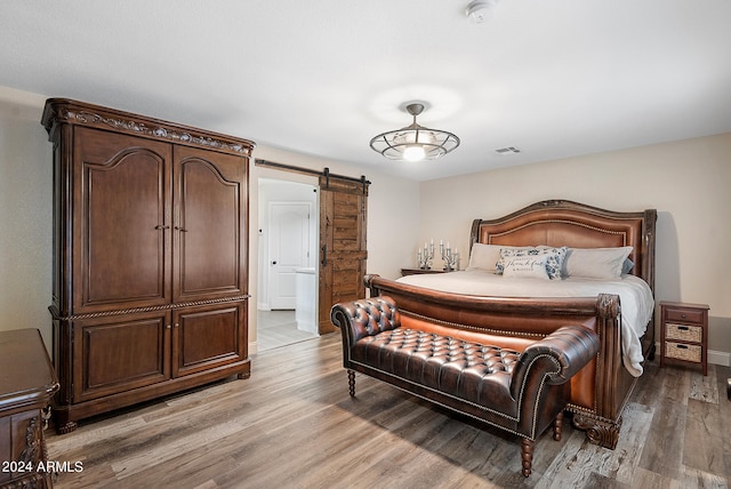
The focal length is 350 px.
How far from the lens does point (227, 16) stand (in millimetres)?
1819

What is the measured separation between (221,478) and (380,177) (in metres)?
4.64

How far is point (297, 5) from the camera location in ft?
5.65

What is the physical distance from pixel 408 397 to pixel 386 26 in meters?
2.68

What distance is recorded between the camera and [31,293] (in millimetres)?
2688

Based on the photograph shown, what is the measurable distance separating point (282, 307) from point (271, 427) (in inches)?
173

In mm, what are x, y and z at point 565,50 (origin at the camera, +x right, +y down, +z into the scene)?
(1206, -1165, 2107)

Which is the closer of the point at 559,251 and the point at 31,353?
the point at 31,353

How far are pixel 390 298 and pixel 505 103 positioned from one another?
6.50ft

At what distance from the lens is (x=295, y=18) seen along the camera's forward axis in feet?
6.00

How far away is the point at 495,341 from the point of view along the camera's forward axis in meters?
2.66

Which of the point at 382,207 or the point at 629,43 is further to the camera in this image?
the point at 382,207

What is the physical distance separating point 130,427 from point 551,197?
524 cm

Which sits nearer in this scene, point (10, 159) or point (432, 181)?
point (10, 159)

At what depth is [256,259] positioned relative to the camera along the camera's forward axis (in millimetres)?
4250

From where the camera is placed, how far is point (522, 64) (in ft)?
7.45

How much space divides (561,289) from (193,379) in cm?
316

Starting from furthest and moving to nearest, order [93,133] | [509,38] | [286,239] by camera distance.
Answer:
[286,239], [93,133], [509,38]

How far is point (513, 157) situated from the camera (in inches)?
184

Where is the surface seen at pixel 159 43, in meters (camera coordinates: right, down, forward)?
(-1.21, -1.18, 2.06)

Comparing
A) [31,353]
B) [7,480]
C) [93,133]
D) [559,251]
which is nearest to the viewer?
[7,480]

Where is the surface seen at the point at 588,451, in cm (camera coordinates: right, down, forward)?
(138, 128, 217)

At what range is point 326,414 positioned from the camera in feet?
8.64
